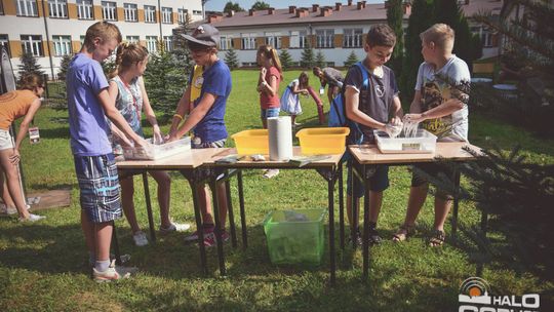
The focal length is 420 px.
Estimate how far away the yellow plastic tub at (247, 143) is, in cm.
318.9
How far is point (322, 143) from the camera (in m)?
3.09
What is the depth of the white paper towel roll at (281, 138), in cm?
289.6
